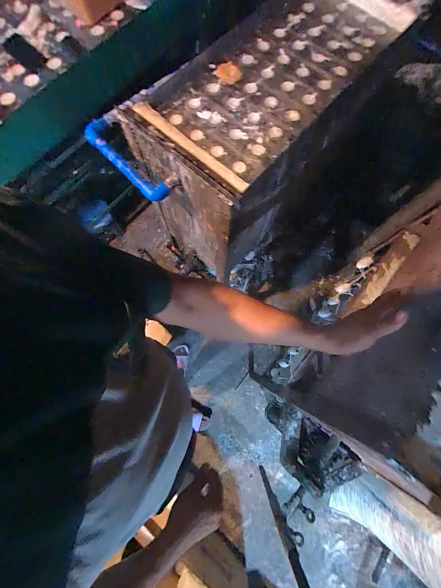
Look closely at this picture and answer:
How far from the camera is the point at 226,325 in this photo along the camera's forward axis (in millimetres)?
436

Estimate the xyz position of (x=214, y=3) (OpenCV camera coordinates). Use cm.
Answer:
(-1.6, -72.0, 61.9)

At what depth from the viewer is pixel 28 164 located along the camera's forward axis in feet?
3.058

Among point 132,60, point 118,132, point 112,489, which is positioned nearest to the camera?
point 112,489

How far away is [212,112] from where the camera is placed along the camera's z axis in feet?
1.913

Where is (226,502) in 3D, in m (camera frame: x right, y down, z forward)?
(0.033, 1.080, 1.298)

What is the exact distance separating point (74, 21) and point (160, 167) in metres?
0.791

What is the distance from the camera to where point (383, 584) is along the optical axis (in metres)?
1.129

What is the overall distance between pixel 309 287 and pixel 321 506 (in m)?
1.182

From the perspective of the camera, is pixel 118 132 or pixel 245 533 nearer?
pixel 118 132

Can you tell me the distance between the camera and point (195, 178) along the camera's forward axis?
50.4cm

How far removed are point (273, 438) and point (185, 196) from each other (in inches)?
52.77

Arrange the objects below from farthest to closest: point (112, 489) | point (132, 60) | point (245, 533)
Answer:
point (245, 533) > point (132, 60) > point (112, 489)

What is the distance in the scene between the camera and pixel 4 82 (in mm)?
800

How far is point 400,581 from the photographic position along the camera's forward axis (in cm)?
111.2

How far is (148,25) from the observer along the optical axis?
2.771 feet

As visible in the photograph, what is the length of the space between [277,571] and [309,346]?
1.388m

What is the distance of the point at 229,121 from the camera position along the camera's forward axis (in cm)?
57.9

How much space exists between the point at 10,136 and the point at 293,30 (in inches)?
36.98

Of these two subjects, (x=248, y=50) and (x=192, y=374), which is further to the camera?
(x=192, y=374)

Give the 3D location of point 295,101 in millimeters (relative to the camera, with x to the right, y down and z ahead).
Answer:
(175, -452, 587)

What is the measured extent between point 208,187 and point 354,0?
2.202ft
